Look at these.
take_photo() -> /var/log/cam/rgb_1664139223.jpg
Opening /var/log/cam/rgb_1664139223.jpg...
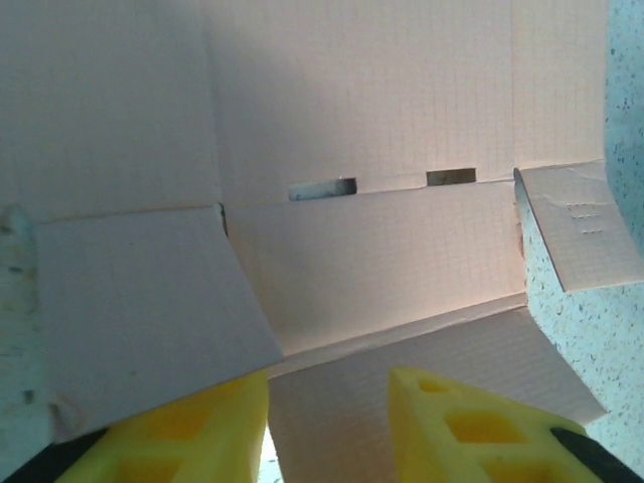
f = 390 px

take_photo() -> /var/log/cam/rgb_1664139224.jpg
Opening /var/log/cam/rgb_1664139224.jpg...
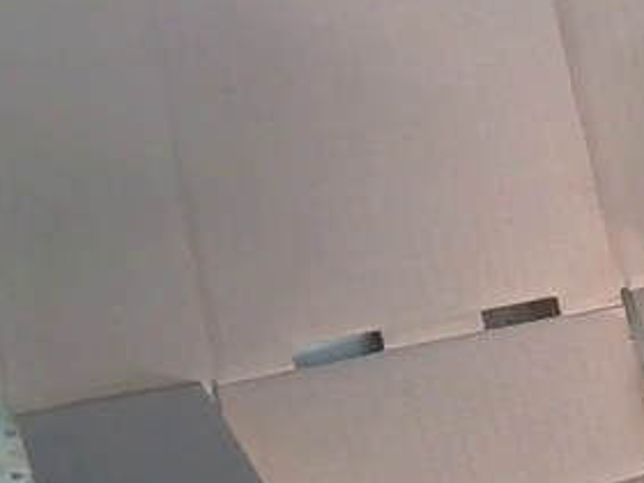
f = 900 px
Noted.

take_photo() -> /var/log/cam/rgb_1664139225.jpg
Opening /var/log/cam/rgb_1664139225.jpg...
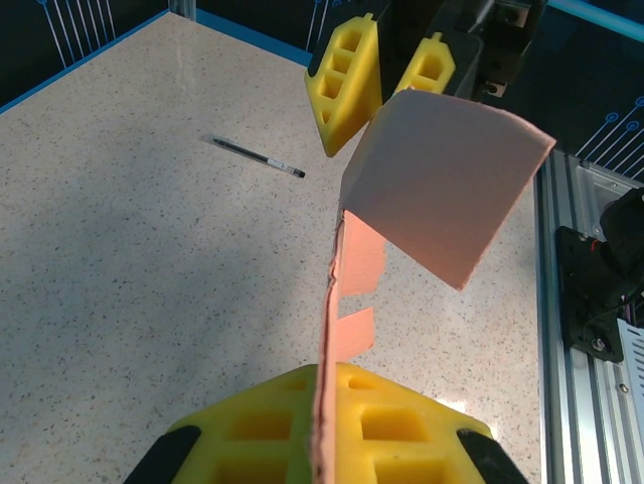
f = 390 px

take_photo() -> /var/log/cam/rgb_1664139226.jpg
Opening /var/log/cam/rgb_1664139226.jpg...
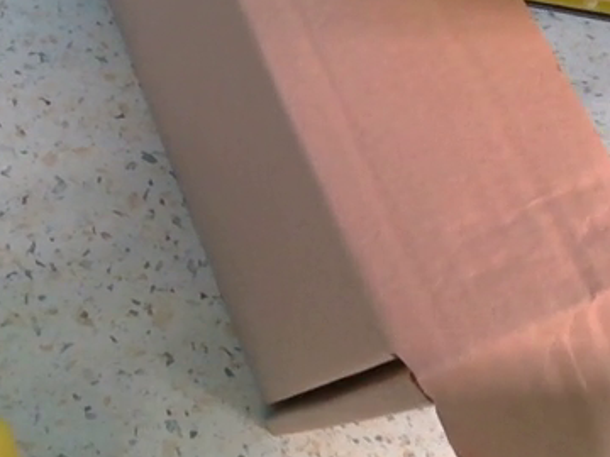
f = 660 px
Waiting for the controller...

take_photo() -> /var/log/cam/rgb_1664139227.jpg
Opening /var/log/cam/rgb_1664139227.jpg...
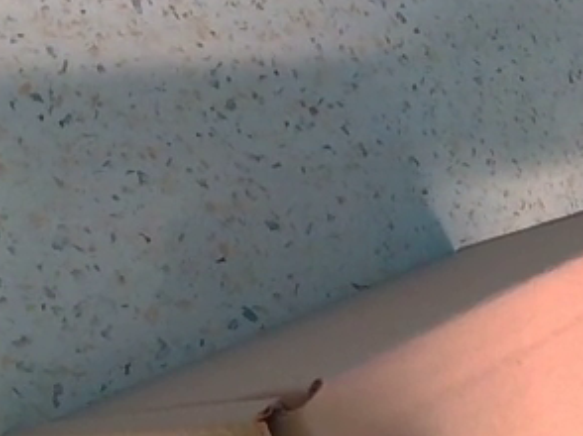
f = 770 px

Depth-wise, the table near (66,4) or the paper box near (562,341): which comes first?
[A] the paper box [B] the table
[A]
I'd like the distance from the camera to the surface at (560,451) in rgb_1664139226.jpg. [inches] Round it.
4 inches.
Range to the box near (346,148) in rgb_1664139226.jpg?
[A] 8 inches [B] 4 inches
[B]
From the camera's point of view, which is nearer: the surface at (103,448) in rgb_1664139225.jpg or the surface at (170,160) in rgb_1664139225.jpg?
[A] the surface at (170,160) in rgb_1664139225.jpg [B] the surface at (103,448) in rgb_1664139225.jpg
[B]
